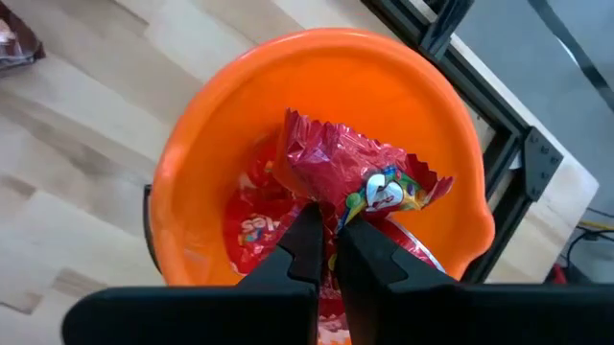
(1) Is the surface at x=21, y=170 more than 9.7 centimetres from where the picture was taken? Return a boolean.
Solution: true
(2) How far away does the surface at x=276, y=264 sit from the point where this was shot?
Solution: 6.6 centimetres
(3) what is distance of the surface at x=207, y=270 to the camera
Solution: 15.0 centimetres
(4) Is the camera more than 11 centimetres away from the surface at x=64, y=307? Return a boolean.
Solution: true
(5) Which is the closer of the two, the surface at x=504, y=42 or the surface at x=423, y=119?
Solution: the surface at x=423, y=119
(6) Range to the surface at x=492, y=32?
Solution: 132.9 centimetres
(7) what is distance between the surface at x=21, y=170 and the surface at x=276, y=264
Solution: 24.9 centimetres
